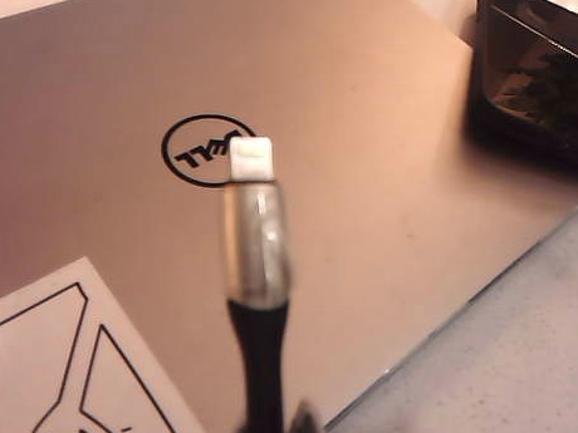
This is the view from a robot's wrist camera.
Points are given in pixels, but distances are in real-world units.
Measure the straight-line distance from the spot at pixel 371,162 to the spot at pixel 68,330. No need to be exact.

Roughly 5 in

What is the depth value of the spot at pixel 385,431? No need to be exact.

Roughly 8 in

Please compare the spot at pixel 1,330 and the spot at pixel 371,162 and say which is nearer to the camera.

The spot at pixel 1,330

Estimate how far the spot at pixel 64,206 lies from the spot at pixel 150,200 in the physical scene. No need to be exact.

Roughly 1 in

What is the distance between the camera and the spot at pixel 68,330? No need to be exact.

Roughly 7 in

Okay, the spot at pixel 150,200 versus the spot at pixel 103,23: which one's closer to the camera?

The spot at pixel 150,200

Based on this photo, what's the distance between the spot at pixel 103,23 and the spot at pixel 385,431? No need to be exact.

Roughly 9 in

